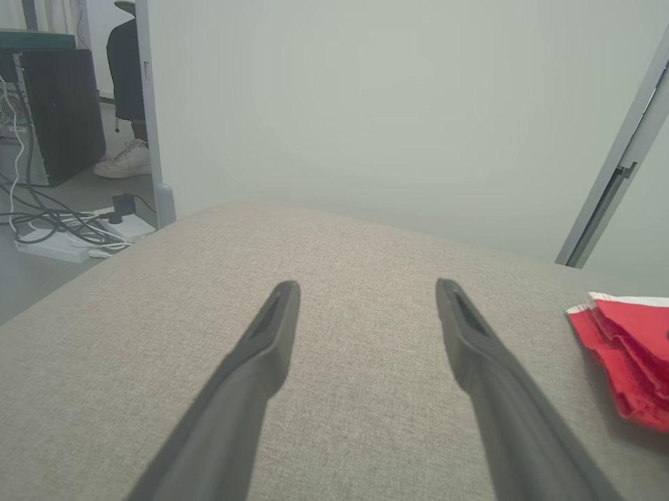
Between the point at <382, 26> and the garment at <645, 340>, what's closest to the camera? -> The garment at <645, 340>.
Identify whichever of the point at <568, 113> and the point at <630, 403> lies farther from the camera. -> The point at <568, 113>.
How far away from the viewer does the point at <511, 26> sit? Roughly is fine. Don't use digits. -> Five hundred sixty-nine millimetres.
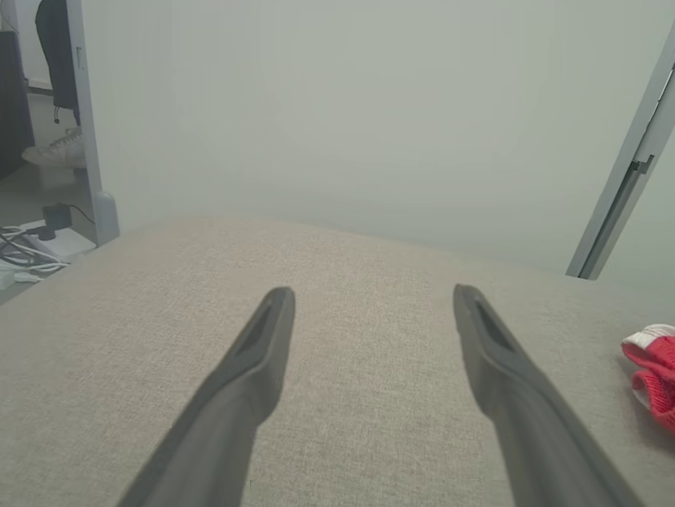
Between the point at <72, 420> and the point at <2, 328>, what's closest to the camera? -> The point at <72, 420>.
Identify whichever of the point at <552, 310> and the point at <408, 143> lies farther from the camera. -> The point at <408, 143>.
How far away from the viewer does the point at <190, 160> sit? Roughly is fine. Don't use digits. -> Seven hundred forty-four millimetres.
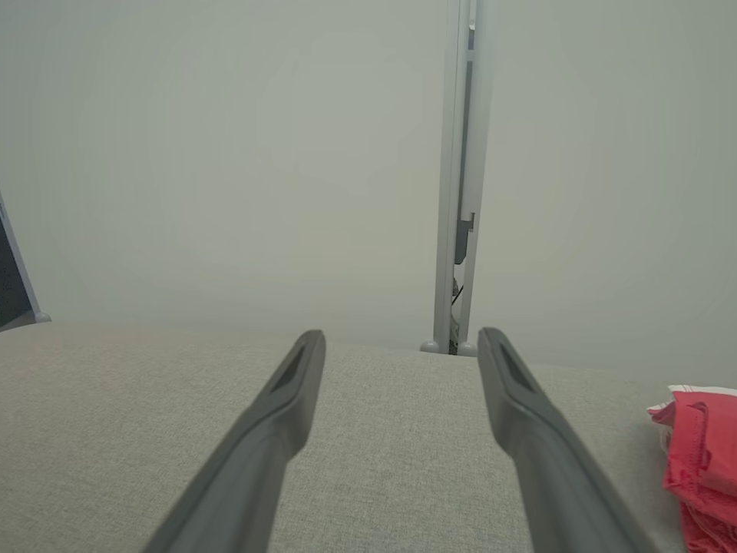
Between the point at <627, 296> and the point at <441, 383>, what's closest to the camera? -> The point at <441, 383>.
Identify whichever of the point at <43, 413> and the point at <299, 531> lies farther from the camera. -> The point at <43, 413>.
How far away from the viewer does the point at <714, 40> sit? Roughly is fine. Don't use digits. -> Four hundred ninety-two millimetres.
